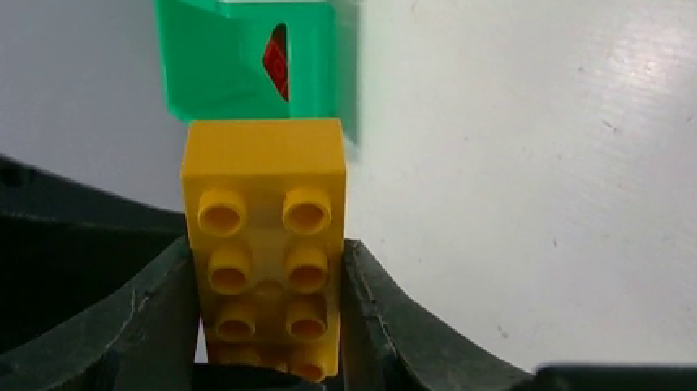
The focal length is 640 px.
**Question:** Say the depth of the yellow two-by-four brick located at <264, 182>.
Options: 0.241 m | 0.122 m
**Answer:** 0.122 m

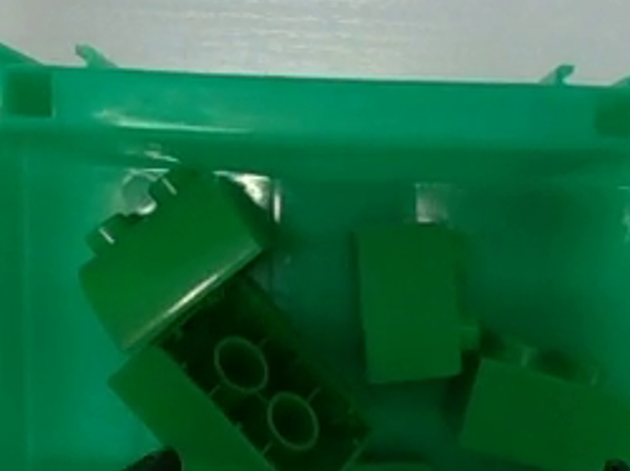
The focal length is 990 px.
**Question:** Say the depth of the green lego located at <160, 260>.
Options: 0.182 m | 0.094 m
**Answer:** 0.182 m

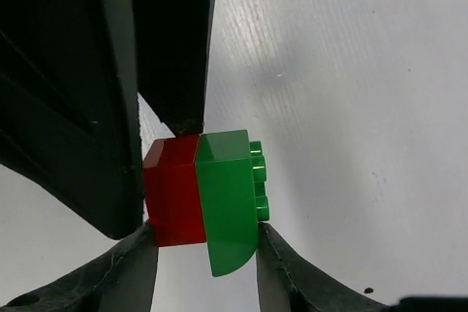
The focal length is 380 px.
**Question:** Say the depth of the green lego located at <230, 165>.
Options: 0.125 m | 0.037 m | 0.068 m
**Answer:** 0.125 m

